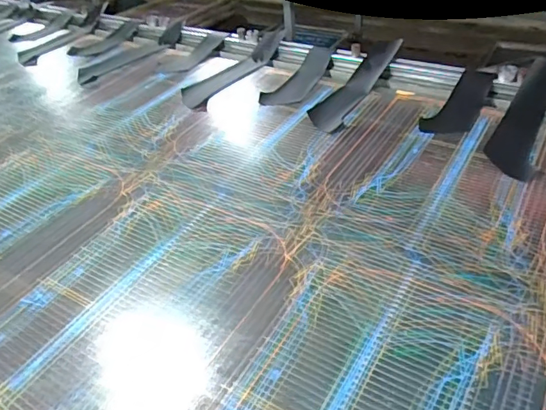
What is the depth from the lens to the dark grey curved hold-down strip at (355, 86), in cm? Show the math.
Opposite edges: (402, 39), (315, 127)
Actual size across the view ≈ 30.2 cm
Size in pixels = √((402 − 315)² + (127 − 39)²) = 124 px
Focal length ≈ 480 px
Depth = focal length × actual size / size in pixels = 480 × 30.2 / 124 = 116.9 cm
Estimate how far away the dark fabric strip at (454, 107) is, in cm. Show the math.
Opposite edges: (492, 73), (435, 134)
Actual size across the view ≈ 19.1 cm
Size in pixels = √((492 − 435)² + (134 − 73)²) = 83 px
Depth = focal length × actual size / size in pixels = 480 × 19.1 / 83 = 110.5 cm
